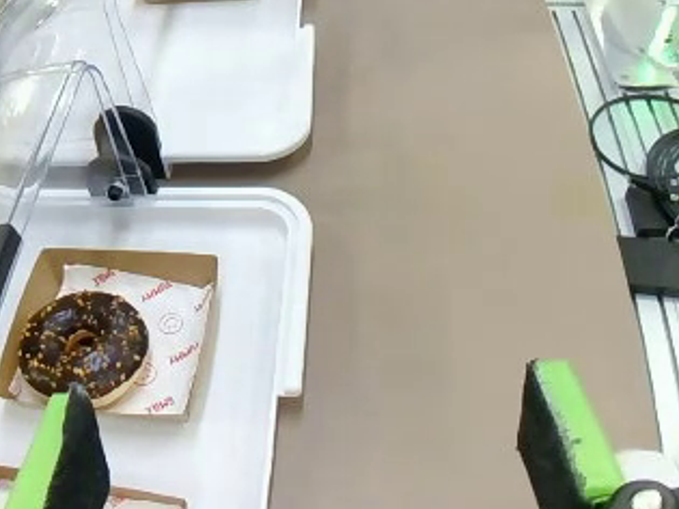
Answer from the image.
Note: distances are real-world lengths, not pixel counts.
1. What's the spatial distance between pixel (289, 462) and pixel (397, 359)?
10.7 centimeters
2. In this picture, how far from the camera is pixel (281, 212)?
60.2 centimeters
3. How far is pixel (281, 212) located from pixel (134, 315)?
14.0 centimeters
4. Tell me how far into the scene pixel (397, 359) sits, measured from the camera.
55.1 centimeters
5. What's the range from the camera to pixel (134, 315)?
54.3 centimeters
